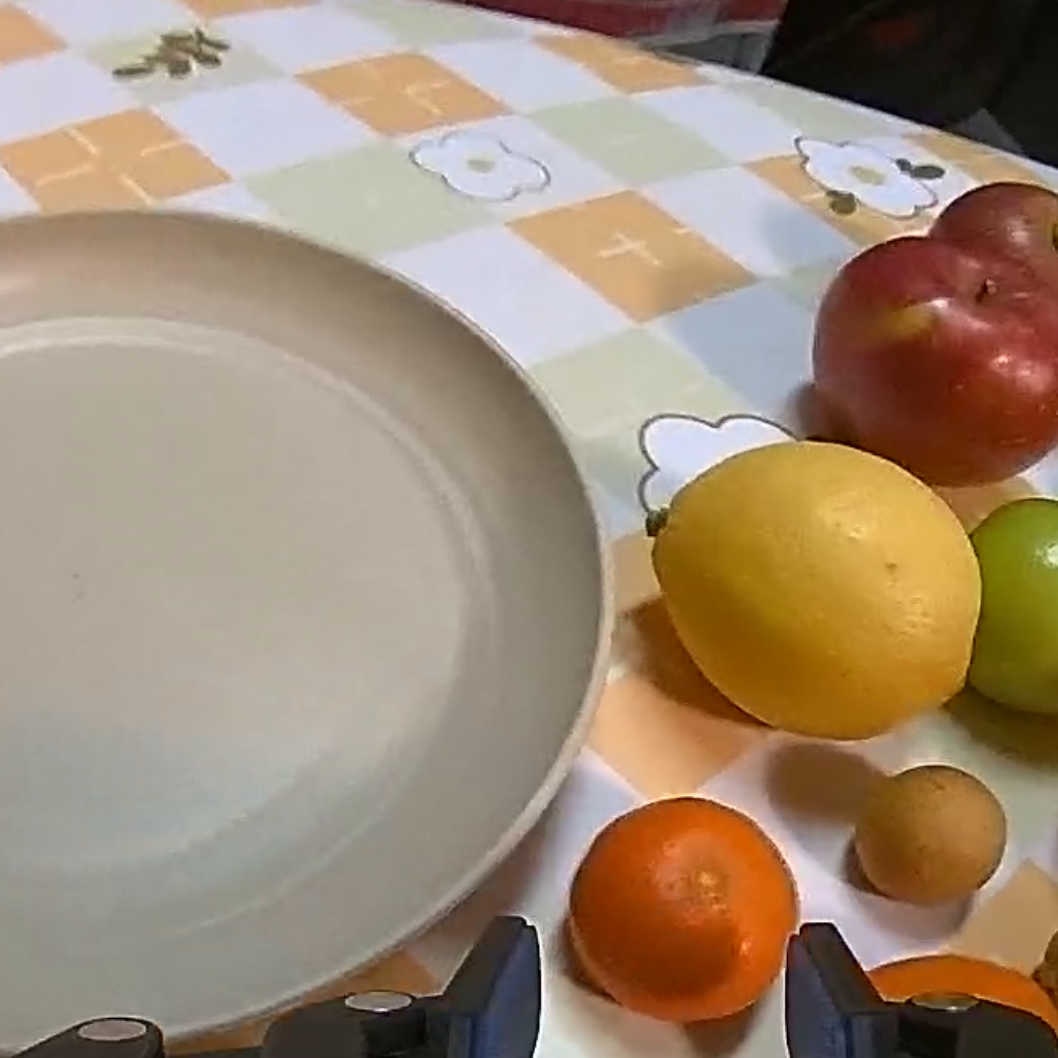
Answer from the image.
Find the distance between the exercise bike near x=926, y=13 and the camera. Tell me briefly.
It's about 124 cm away.
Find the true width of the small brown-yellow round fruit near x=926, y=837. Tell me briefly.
I'd say 3 cm.
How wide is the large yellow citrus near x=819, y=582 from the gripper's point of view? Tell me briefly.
Somewhere near 6 cm.
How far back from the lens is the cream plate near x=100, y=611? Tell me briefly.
Its depth is about 21 cm.
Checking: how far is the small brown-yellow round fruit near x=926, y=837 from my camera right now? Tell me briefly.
About 21 cm.
